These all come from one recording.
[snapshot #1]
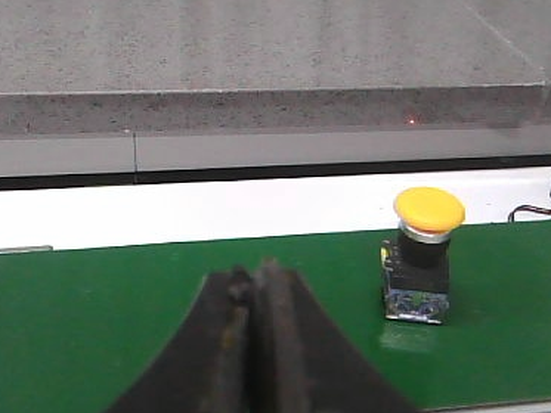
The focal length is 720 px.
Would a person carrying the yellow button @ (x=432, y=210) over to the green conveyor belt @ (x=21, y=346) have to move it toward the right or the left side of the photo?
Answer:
left
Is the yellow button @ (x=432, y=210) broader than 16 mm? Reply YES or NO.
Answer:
YES
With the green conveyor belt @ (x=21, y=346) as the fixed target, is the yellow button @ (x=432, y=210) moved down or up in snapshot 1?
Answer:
down
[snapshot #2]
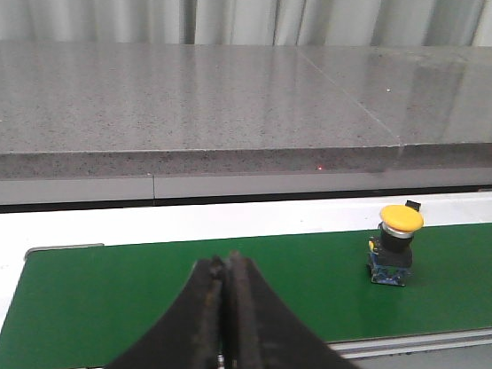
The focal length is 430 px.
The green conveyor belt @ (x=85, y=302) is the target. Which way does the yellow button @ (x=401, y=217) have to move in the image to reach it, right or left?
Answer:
left
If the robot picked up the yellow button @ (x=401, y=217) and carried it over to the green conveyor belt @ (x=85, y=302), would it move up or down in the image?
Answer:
down
